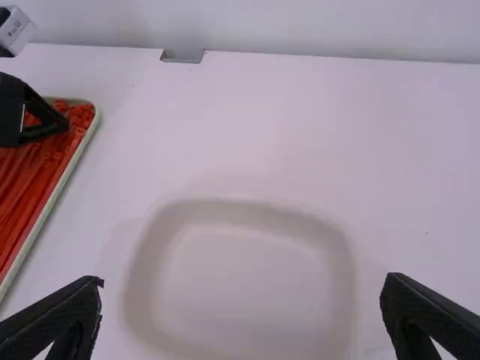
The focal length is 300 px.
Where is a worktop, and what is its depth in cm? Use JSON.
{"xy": [315, 97], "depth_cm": 38.4}
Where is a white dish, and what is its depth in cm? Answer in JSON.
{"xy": [225, 206], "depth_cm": 27.8}
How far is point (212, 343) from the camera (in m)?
0.241
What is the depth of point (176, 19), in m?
0.436
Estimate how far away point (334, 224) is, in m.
0.251
